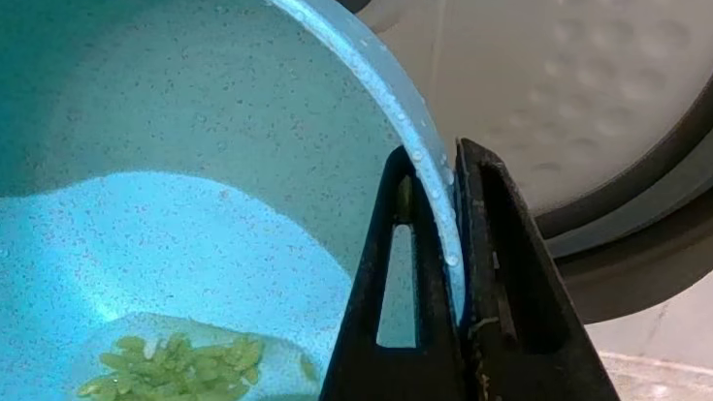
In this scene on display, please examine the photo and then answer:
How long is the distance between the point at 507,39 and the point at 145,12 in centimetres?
9.1

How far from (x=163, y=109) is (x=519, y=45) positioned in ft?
0.31

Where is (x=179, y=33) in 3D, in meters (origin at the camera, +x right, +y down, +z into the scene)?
(-0.040, -0.038, 0.143)

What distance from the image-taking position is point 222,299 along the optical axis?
17.9cm

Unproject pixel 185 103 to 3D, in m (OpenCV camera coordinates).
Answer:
(-0.042, -0.024, 0.157)

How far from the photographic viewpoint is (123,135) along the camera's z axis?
164 millimetres

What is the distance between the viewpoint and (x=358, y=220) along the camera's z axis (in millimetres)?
161

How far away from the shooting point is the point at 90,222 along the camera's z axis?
6.88 inches

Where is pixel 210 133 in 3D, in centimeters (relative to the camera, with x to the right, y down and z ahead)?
(-3.7, -1.7, 16.1)

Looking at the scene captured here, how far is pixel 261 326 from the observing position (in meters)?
0.18

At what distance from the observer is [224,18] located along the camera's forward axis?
0.14m

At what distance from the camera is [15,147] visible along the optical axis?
0.16 meters

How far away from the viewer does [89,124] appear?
0.16m

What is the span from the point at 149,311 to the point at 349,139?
8.1 cm

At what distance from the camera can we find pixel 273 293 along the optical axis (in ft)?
0.58

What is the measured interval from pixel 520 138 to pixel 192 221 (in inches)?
3.83

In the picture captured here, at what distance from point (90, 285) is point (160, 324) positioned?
0.02 m

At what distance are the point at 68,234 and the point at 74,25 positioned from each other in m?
0.06
